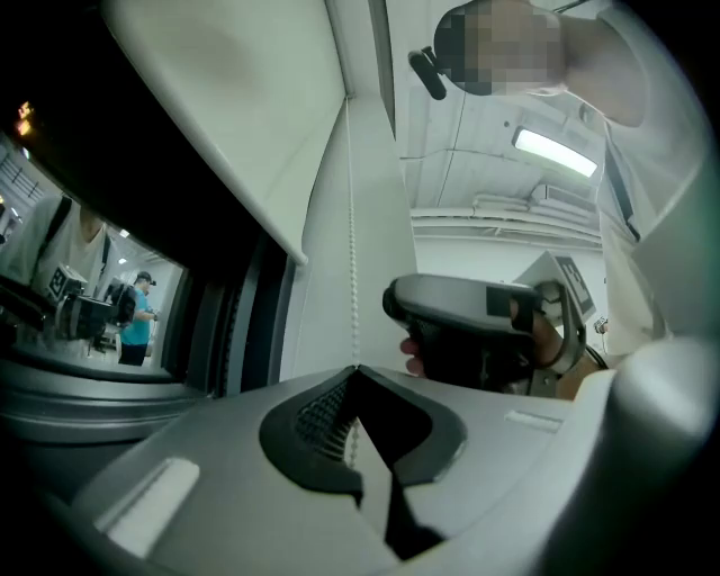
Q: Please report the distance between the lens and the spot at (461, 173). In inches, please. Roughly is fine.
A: Close to 58 inches.
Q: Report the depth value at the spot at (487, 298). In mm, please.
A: Depth: 92 millimeters.
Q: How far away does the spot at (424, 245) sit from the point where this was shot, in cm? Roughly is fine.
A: Approximately 205 centimeters.
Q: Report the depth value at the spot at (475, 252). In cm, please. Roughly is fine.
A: 196 centimeters or so.
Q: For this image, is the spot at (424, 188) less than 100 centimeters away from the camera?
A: no
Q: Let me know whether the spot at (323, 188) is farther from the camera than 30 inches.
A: no
